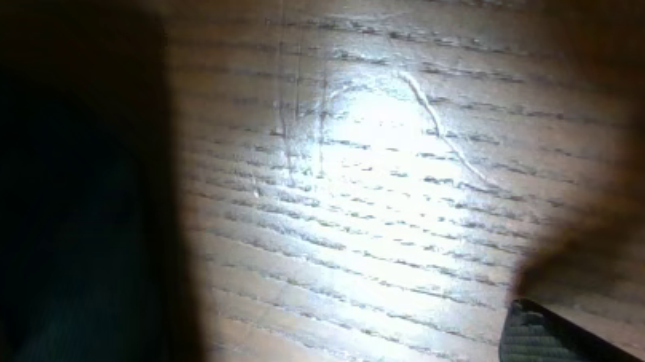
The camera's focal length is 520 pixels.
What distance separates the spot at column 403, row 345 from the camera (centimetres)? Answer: Roughly 12 cm from the viewpoint.
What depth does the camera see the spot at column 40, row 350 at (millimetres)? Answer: 96 mm.
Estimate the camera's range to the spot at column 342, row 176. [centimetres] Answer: The depth is 10 cm.
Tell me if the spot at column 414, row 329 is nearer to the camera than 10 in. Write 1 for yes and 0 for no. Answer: 1
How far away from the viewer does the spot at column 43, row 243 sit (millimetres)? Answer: About 96 mm.
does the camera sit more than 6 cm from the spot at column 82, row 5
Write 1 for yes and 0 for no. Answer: 1
